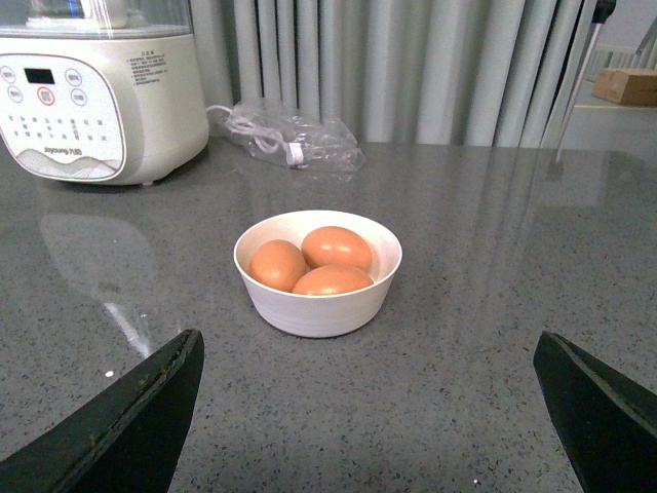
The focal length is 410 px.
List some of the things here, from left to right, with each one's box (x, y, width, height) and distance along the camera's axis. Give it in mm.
- white kitchen appliance: [0, 0, 208, 185]; 415 mm
- white curtain: [191, 0, 404, 147]; 640 mm
- clear plastic bag: [207, 99, 158, 74]; 608 mm
- white bowl: [234, 211, 168, 127]; 258 mm
- brown egg: [247, 239, 59, 54]; 287 mm
- brown egg: [293, 264, 81, 32]; 267 mm
- brown egg: [301, 226, 72, 45]; 315 mm

